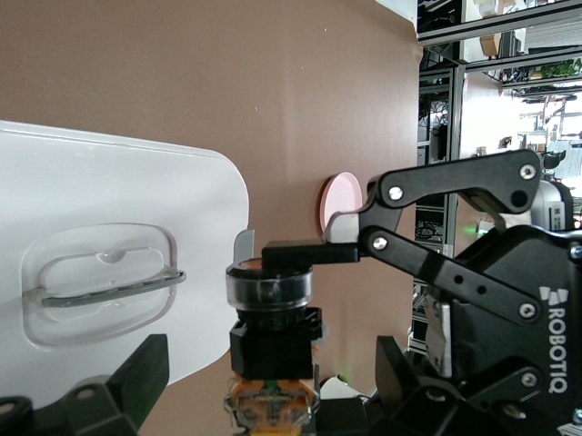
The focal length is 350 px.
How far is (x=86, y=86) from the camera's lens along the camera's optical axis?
397mm

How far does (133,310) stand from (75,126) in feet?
0.74

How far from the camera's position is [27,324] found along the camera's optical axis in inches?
9.69

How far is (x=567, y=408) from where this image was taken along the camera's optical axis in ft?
0.47

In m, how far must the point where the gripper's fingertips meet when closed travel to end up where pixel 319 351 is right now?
0.76

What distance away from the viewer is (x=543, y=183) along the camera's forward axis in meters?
0.16

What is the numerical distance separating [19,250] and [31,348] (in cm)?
7.2

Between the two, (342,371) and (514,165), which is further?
(342,371)

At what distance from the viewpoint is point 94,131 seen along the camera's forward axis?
40.8 cm

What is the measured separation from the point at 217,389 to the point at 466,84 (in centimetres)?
180.5

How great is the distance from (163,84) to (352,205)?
1.836 feet

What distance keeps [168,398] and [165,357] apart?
45.7 centimetres

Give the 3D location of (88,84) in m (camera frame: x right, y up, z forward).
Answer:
(-0.234, 0.157, 0.398)

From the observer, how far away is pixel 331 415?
0.16 meters

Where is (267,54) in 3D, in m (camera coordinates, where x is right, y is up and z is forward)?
(-0.046, 0.297, 0.622)

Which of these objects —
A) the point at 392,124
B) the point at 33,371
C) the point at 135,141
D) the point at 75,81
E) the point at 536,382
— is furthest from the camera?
the point at 392,124

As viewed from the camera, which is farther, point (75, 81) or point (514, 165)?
point (75, 81)

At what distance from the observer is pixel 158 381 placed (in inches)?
5.56

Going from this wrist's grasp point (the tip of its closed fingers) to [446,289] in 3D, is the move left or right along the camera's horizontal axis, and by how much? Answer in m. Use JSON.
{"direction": "right", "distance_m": 0.075}

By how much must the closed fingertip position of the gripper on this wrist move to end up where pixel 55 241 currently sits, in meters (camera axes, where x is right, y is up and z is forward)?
(-0.164, 0.048, 0.091)

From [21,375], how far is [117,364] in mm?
70

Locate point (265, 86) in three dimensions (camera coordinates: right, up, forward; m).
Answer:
(-0.051, 0.240, 0.624)

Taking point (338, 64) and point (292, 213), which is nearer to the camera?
point (292, 213)

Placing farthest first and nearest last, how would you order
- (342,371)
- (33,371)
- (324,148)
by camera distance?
(342,371), (324,148), (33,371)

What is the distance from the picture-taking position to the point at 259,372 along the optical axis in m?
0.14

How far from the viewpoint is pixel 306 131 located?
0.74 meters

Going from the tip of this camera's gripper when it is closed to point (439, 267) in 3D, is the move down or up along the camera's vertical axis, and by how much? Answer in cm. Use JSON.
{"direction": "up", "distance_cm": 4.3}
